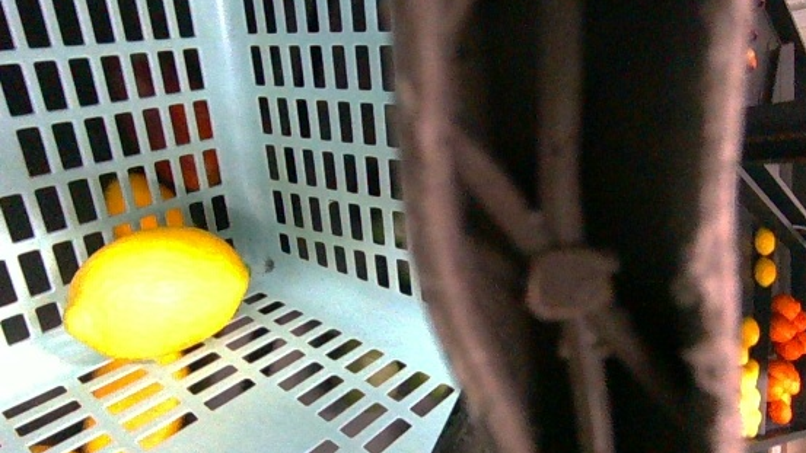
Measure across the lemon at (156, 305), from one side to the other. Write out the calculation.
Physical span ≈ 6.1 cm
Opposite edges: (156, 227), (156, 357)
Span in the image = 357 - 227 = 130 px
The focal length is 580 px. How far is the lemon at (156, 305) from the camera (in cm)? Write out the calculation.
Depth = focal length · physical span / span in the image = 580 · 6.1 / 130 = 27.2 cm
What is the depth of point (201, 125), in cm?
31.1
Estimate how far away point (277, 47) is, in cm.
29.9
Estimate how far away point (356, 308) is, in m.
0.31
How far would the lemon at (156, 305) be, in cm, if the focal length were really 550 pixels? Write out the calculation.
Depth = focal length · physical span / span in the image = 550 · 6.1 / 130 = 25.8 cm
